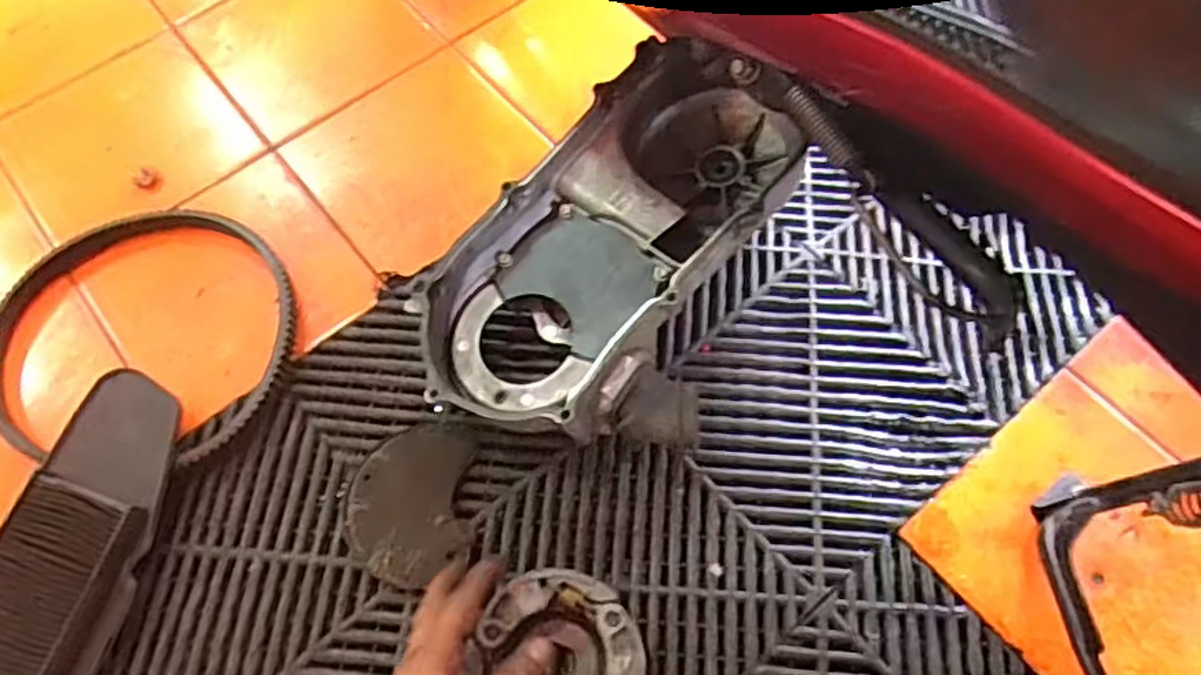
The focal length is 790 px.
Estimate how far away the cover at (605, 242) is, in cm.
62.8
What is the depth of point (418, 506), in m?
0.568
